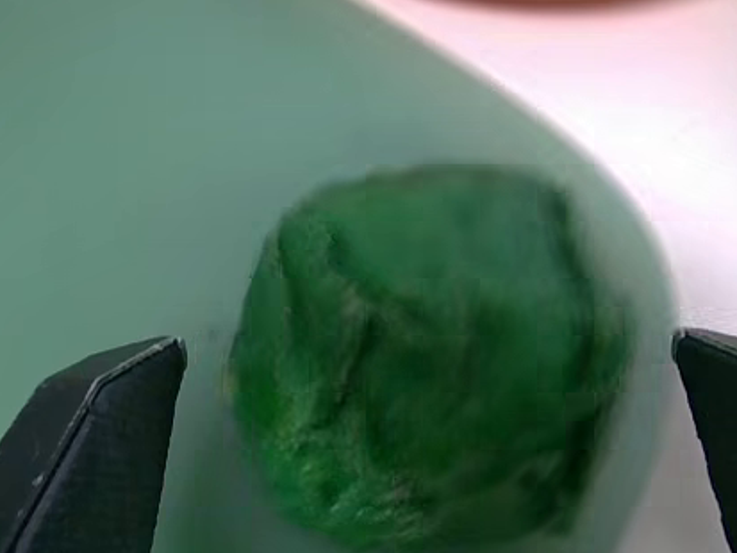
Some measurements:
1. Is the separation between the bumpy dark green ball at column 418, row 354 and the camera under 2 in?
no
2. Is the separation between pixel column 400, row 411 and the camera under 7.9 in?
yes
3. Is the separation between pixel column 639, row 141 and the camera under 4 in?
no
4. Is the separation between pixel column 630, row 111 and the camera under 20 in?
yes
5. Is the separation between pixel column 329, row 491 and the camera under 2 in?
no
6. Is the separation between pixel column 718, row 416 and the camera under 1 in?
no
